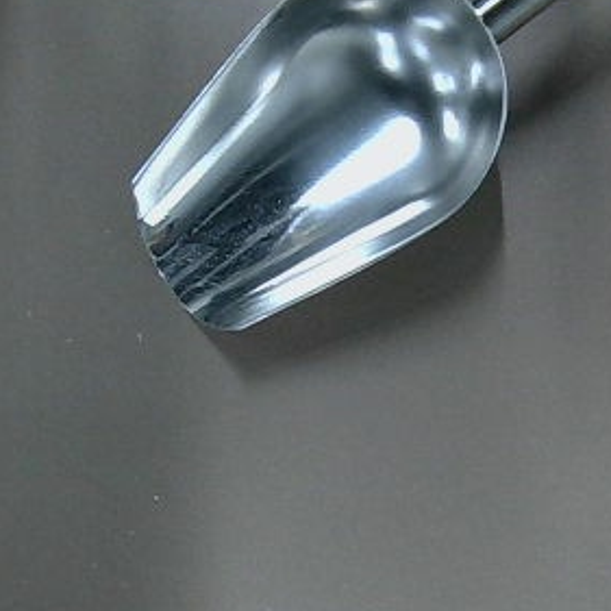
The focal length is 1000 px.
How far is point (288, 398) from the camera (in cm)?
38.5
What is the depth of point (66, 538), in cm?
38.6
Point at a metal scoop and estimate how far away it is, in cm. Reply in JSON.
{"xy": [344, 131], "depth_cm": 35.6}
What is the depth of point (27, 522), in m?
0.386
